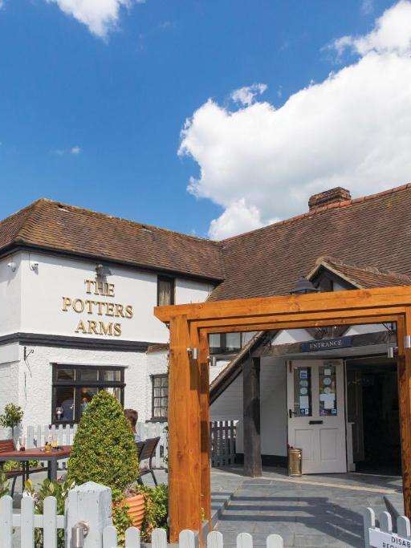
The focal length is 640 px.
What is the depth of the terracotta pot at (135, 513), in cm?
644.5
